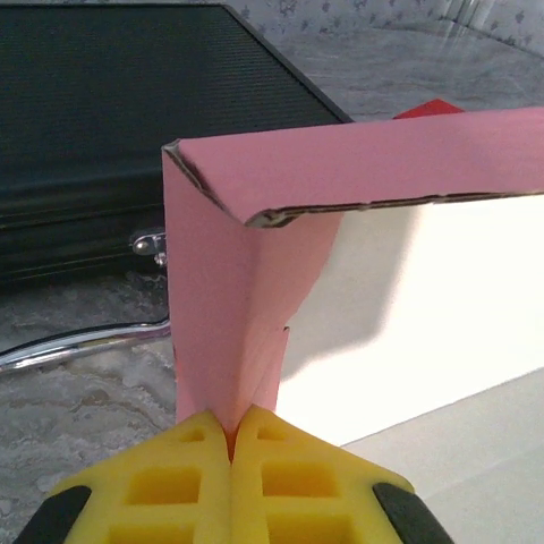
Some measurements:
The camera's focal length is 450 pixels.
Question: If you kept only the pixel columns with index below width / 2, would the chrome handle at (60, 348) still be visible?
Answer: yes

Question: From the camera's view, which side of the chrome handle, right or left, is farther from the gripper?
Answer: left

